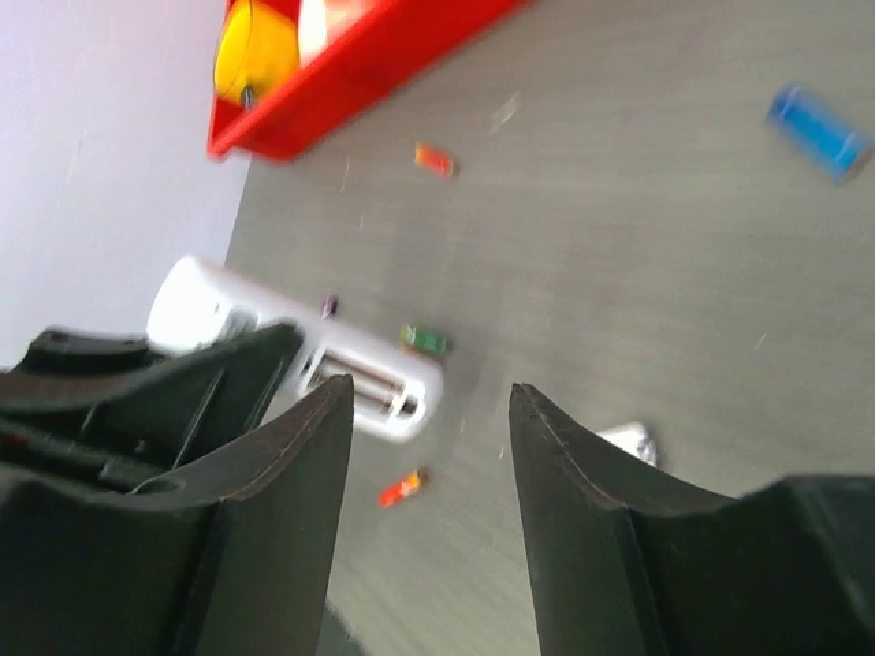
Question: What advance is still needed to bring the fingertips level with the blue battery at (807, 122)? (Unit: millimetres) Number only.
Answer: 113

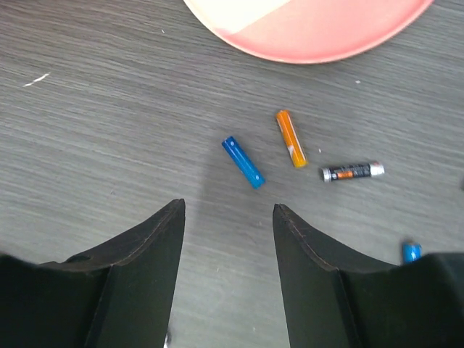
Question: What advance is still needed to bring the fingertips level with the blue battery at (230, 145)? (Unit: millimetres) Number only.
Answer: 67

